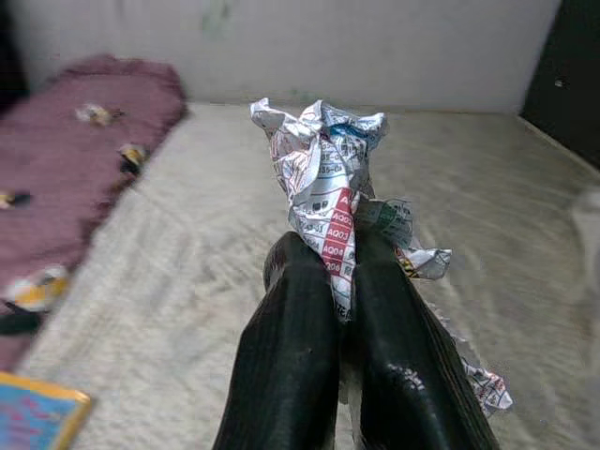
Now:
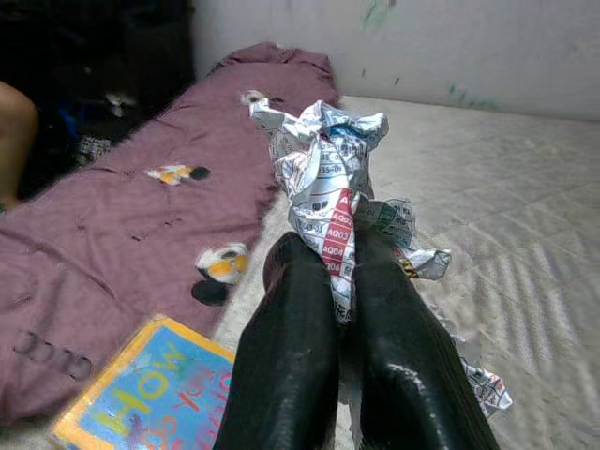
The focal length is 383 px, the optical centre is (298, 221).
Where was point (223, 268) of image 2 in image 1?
[36, 296]
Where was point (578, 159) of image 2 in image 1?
[397, 146]
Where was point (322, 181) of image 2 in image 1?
moved
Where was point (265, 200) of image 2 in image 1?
[95, 218]
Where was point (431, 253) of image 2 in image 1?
on the gripper
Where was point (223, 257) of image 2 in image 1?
[38, 284]
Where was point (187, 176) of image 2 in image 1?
[3, 204]
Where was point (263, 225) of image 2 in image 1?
[93, 244]
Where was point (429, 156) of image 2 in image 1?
[270, 155]
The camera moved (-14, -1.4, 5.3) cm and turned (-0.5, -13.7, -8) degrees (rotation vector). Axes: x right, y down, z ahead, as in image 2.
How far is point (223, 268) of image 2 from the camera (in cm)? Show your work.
In image 1: (36, 296)
Lens distortion: small
Corrected for the turn = (36, 296) rotated by (0.5, 13.7, 8) degrees = (147, 257)
Shift in x = 147 - 223 = -76 px
Pixels from centre = 147 - 298 = -151 px
Depth = (focal length * move right - pixels from centre * move ahead) / shift = (383 * (-14) - (-151) * 5.3) / (-76) = (-5362 - (-800.3)) / (-76) = -4561.7 / (-76) = 60.0 cm
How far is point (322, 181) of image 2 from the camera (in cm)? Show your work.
In image 1: it moved, so can't triangulate
Estimated depth: about 8.7 cm
